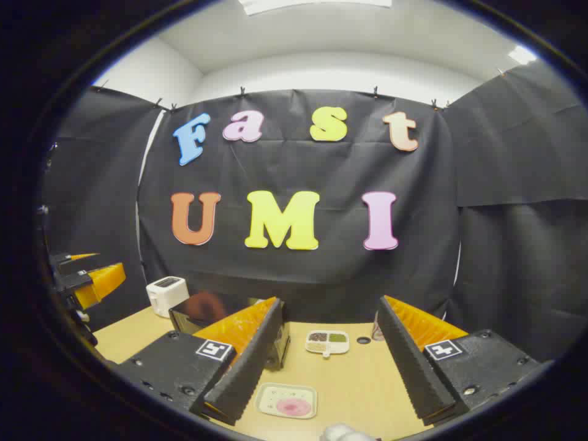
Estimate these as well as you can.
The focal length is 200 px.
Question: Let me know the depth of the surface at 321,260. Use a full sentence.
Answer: The surface at 321,260 has a depth from the camera of 34.3 inches.

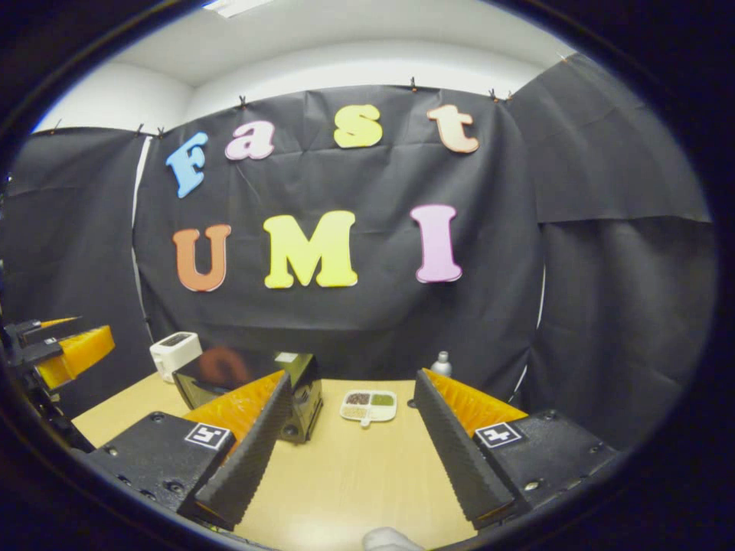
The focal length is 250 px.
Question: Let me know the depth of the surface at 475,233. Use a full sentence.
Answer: The surface at 475,233 has a depth from the camera of 34.0 inches.

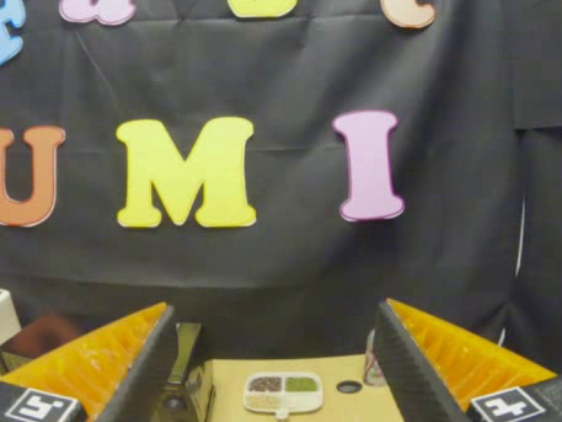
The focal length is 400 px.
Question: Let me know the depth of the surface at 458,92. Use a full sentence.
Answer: The surface at 458,92 has a depth from the camera of 39.7 inches.

